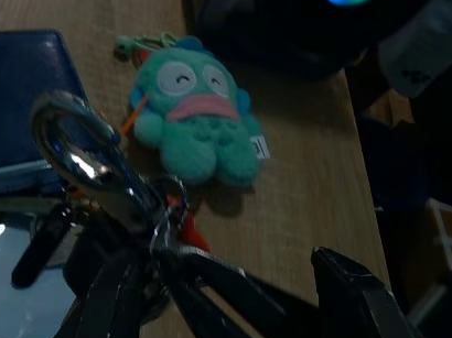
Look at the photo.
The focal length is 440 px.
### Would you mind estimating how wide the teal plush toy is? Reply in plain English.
My estimate is 9.5 centimeters.

